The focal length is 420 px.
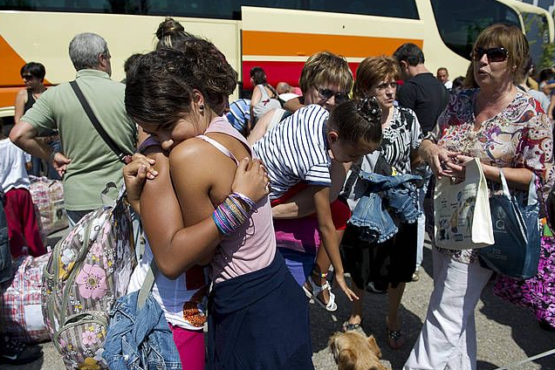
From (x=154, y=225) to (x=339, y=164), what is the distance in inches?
45.9

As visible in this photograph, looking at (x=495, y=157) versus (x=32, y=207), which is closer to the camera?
(x=495, y=157)

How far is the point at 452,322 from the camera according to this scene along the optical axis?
7.72 feet

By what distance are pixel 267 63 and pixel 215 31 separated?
0.96 metres

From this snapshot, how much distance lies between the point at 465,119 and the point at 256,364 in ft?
5.70

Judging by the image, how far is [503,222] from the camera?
2.09 metres

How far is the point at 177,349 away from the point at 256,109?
2543 millimetres

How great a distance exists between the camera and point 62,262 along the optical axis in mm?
1514

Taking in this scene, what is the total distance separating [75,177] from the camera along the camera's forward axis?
2757mm

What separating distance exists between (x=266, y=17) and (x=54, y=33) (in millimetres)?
3087

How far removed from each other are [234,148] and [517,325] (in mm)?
3205

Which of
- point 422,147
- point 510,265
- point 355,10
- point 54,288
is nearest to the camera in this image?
point 54,288

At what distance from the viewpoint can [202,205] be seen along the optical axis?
1.26 meters

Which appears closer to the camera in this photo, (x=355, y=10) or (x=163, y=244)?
(x=163, y=244)

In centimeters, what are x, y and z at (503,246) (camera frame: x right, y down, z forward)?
(112, 30, 209)

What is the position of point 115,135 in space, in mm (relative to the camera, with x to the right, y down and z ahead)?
(-1077, -328, 2740)

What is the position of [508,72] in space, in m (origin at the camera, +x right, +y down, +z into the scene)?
(1.18, -0.58, 2.15)

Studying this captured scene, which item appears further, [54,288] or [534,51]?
[534,51]

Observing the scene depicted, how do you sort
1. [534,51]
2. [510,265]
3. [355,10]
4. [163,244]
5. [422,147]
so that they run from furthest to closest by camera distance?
[534,51] > [355,10] > [422,147] > [510,265] > [163,244]

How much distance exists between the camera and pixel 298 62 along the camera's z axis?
6956 mm

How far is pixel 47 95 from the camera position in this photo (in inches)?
103

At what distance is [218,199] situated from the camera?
1.28 m

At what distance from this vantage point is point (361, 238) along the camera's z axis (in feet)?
8.84
